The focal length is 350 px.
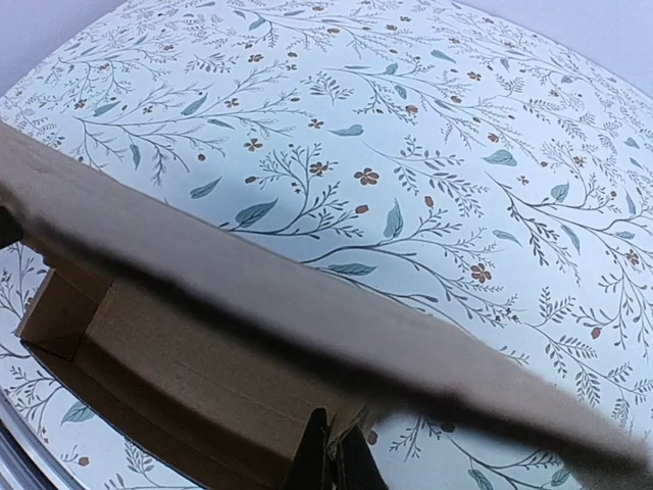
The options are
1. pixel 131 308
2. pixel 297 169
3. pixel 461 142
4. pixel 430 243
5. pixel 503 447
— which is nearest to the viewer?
pixel 503 447

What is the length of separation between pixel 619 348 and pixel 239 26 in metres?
0.513

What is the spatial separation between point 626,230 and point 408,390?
0.251m

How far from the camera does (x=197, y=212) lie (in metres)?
0.231

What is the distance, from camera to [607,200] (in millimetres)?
248

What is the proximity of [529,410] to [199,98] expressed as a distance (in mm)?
360

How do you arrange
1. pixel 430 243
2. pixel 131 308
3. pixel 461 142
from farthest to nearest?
pixel 461 142 → pixel 430 243 → pixel 131 308

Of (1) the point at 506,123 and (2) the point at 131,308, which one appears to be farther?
(1) the point at 506,123

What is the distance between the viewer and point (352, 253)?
0.218 meters

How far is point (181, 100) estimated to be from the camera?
0.295 m

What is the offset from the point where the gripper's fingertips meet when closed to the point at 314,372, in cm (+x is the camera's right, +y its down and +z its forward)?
(-0.8, 1.7, 8.6)

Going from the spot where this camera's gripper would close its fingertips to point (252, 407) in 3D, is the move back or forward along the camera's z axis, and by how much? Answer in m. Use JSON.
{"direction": "forward", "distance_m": 0.072}

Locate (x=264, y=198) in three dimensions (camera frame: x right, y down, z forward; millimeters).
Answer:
(-44, -31, 238)

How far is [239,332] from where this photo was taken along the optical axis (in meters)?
0.191

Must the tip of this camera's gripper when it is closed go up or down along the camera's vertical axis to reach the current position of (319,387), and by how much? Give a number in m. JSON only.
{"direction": "down", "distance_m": 0.024}

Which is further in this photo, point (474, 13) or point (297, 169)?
point (474, 13)

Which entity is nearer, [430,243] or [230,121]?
[430,243]

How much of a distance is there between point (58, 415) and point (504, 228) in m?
0.332

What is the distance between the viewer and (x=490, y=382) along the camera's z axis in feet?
0.571

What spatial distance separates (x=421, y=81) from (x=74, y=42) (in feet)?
1.758

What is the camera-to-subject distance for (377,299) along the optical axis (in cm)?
20.3

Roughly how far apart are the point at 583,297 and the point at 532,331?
0.057 m

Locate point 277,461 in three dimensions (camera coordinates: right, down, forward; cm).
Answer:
(-1.1, 4.7, 6.5)

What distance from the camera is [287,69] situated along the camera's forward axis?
0.316 metres

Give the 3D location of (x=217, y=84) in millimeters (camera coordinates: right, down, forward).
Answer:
(-108, -156, 306)

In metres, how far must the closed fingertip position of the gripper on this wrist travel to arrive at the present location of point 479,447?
0.124

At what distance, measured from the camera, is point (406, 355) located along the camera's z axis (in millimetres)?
184
